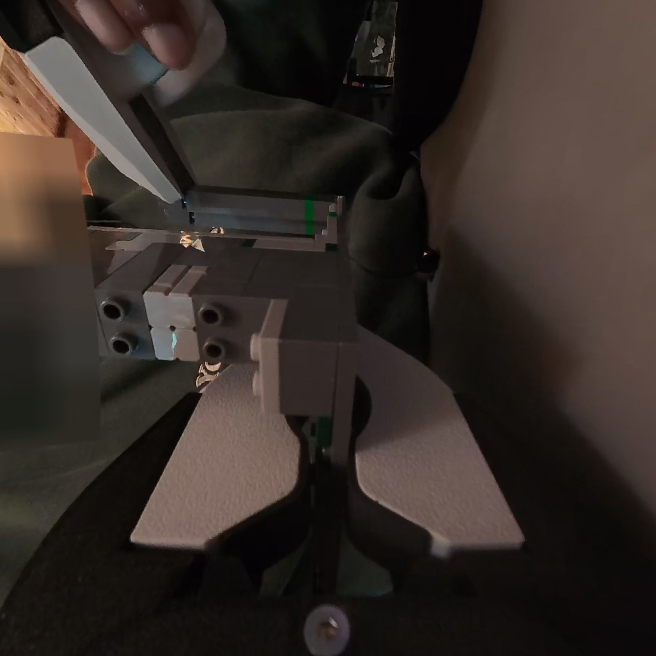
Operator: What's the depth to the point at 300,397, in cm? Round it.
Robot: Around 7 cm.
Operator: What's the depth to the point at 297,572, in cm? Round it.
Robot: Around 22 cm.
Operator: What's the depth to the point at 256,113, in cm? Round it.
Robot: Around 31 cm.
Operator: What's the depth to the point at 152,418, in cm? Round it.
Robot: Around 26 cm.
